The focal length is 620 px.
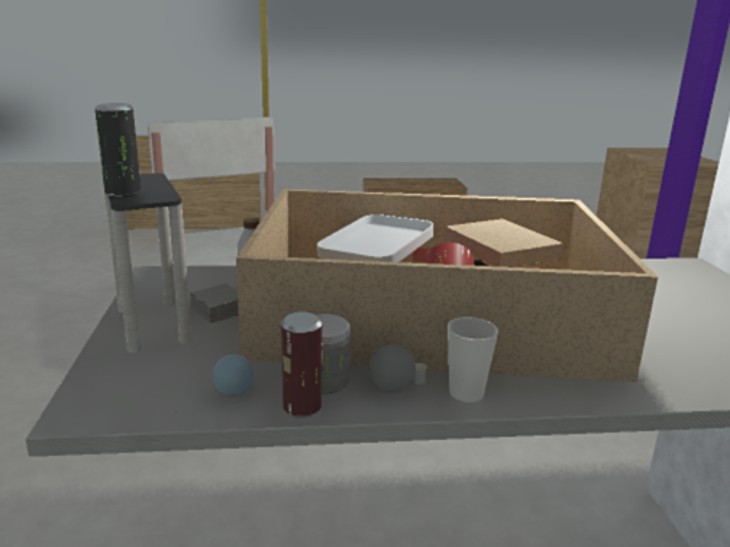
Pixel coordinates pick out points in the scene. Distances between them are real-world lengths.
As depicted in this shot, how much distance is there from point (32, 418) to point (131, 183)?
1330 millimetres

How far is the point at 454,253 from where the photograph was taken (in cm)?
99.6

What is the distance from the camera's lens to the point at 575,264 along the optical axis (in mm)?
1222

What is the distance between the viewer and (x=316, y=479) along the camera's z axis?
1698 mm

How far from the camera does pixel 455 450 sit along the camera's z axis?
1832mm

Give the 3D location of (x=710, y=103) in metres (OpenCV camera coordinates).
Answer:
(1.306, -0.644, 2.351)

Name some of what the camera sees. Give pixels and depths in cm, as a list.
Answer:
- box [504, 243]: 105.3 cm
- can [301, 363]: 79.6 cm
- ball [233, 375]: 84.3 cm

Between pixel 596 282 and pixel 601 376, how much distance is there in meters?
0.15

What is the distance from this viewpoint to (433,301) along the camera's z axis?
0.91m

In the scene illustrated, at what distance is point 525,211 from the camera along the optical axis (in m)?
1.25

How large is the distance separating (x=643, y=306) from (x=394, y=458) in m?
1.06

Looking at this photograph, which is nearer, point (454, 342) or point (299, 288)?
point (454, 342)

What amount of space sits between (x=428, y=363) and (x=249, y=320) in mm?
278

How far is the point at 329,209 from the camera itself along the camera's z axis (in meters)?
1.27

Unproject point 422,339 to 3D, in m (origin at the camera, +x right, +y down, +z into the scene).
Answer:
(0.085, 0.098, 0.935)

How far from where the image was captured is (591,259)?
3.704 feet
